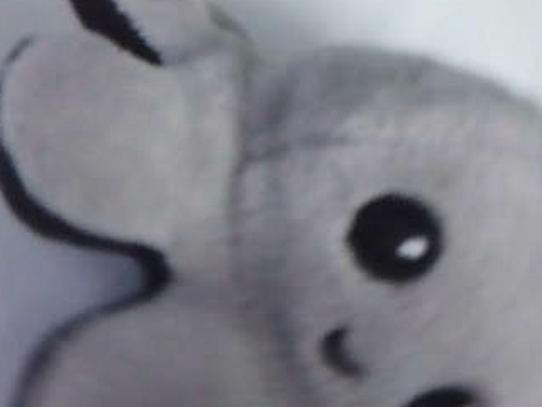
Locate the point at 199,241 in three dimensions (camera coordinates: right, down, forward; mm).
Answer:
(-7, 4, 79)

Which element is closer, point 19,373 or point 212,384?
point 212,384

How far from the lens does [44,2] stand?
0.122 m

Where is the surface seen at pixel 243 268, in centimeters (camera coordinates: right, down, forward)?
(-0.3, 0.7, 7.9)

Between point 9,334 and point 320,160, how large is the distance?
2.80 inches

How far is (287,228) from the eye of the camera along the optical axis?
2.99 inches

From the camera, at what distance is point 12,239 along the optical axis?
0.402 ft

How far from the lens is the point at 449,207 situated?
0.074 meters

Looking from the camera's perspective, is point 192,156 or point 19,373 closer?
point 192,156

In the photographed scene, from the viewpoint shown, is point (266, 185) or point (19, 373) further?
point (19, 373)

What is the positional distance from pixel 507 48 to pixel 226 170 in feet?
0.357

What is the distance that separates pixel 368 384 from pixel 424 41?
0.309 ft

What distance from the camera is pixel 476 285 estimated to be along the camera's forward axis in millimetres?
76

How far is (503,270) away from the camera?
0.076 metres

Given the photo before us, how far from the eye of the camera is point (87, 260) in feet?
0.420

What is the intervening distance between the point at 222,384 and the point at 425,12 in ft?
0.328

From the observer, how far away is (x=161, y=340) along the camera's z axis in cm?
8.2

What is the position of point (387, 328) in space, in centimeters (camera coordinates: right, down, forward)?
(1.2, 1.3, 7.7)

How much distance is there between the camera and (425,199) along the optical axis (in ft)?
0.241
